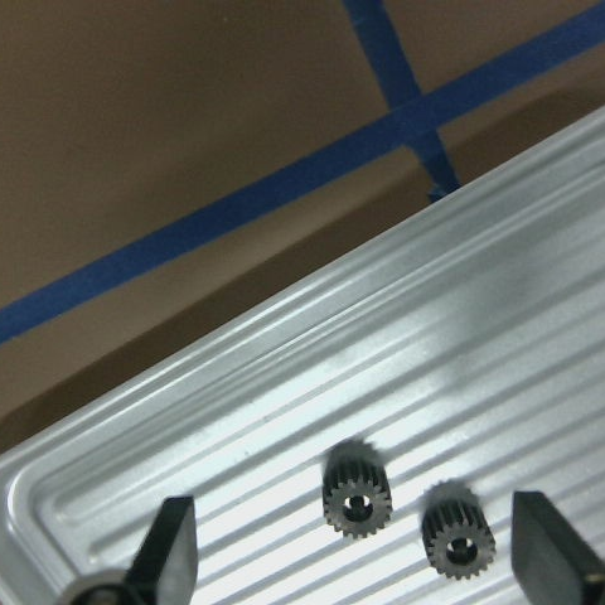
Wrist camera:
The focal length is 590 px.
If I'm the end effector, what's the offset to the ribbed metal tray at pixel (281, 359) from my fingertips?
a) 2 cm to the left, 4 cm up and 3 cm forward b) 2 cm to the left, 4 cm down and 3 cm forward
=> a
